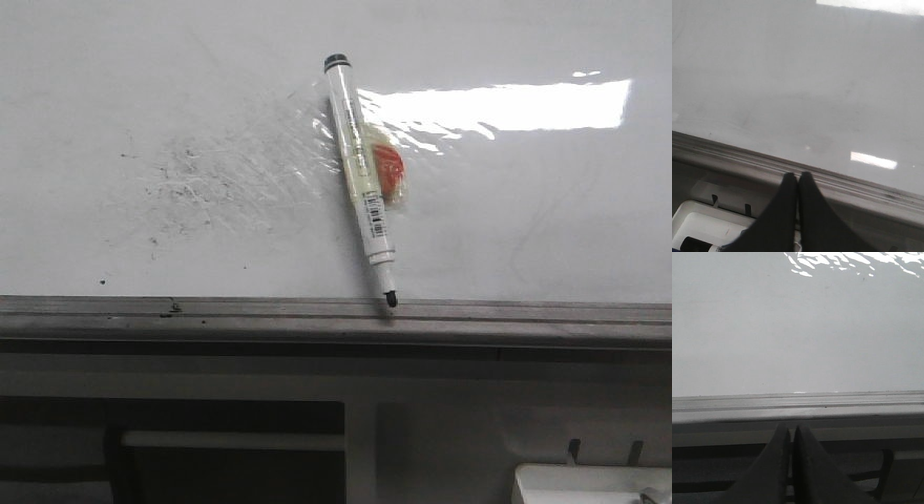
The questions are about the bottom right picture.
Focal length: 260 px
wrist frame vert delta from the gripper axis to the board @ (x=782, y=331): 2.9 cm up
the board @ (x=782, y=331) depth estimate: 19.6 cm
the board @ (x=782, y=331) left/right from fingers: 0.6 cm to the left
